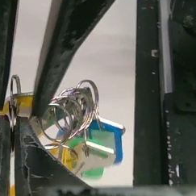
Q: Distance of the spot at (70,134) from the lens, in centimeters? Reply in plain English.
A: The spot at (70,134) appears at a camera distance of 17.9 centimetres.
Q: How far is the spot at (20,40) from me, looking through this camera, in centimeters? Reply in plain English.
A: Seen from the camera, the spot at (20,40) lies at a depth of 58.4 centimetres.
Q: How far off is the spot at (94,10) from the spot at (173,1), in centimeters? Reply in plain English.
A: The spot at (94,10) lies at a distance from the spot at (173,1) of about 37.3 centimetres.
Q: Judging from the image, how far is the spot at (73,108) from the spot at (161,110), in centimeters? Reply in plain English.
A: The distance of the spot at (73,108) from the spot at (161,110) is about 33.9 centimetres.
Q: Depth estimate for the spot at (94,10), please. [centimeters] Reply in plain English.
A: The estimated depth of the spot at (94,10) from the camera is 10.2 centimetres.
Q: What distance separates the spot at (73,108) from the camera, in centimeters? Reply in plain English.
A: The spot at (73,108) appears at a camera distance of 17.9 centimetres.
